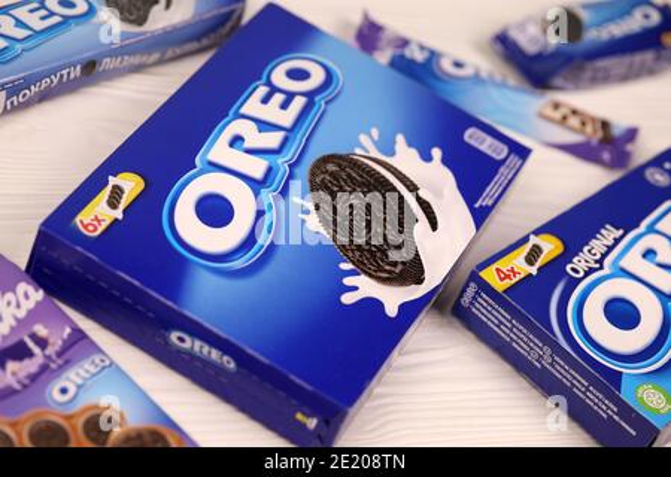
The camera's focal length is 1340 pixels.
Relative to the blue and white label at pixel (248, 164), how far back does the blue oreo package at pixel (503, 99) sit in millimeters? No need to be exact.
113 mm.

How far do you reckon the milk splash graphic at pixel (425, 237) is from the 6x badge at pixel (109, 204) in millimeters? No need to be exact.
141 mm.

How much distance separates the camera from the milk splash graphic at pixel (425, 237) in millimeters? No need to be exact.
602 mm.

